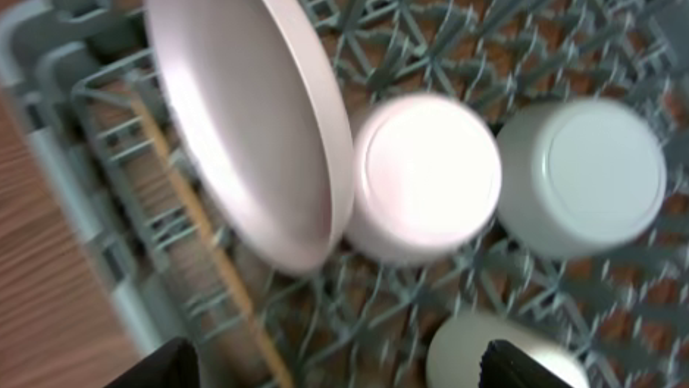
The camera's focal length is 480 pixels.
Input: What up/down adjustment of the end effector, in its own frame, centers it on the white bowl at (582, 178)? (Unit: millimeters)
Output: down 49 mm
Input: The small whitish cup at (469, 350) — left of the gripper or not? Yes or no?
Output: no
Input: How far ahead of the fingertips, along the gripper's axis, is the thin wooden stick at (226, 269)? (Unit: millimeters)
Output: 221 mm
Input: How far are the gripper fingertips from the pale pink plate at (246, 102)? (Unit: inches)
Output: 8.1 in
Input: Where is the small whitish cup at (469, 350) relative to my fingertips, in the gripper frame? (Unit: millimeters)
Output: right 81 mm, then down 143 mm, then forward 157 mm
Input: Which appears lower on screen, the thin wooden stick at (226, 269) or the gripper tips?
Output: the gripper tips
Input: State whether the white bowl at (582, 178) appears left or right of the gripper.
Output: right
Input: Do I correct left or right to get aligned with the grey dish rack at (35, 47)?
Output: left
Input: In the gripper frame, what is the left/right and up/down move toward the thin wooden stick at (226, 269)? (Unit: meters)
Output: left 0.083 m, then down 0.128 m
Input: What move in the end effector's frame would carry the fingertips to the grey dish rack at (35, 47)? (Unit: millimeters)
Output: left 185 mm, then up 30 mm, then forward 224 mm
